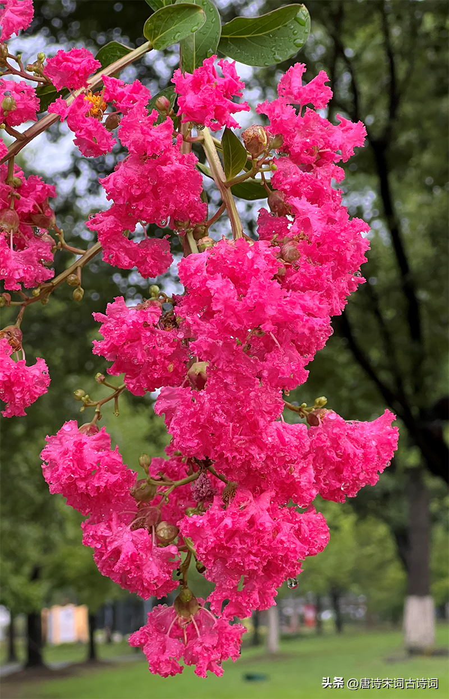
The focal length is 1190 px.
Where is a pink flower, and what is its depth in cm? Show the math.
Position in the image: (252, 548)
Opposite edges: (205, 573), (322, 516)
Apparent size = √((322 - 205)² + (573 - 516)²) = 130 px
Actual size ≈ 4.5 cm
Distance = focal length · actual size / apparent size = 1190 · 4.5 / 130 = 41.2 cm
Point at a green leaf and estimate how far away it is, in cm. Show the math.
Position in the image: (232, 154)
Opposite edges: (229, 128), (234, 176)
Apparent size = √((234 - 229)² + (176 - 128)²) = 48 px
Actual size ≈ 1.7 cm
Distance = focal length · actual size / apparent size = 1190 · 1.7 / 48 = 42.1 cm
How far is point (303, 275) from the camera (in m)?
0.414
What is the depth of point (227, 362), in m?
0.410
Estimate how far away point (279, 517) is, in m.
0.414
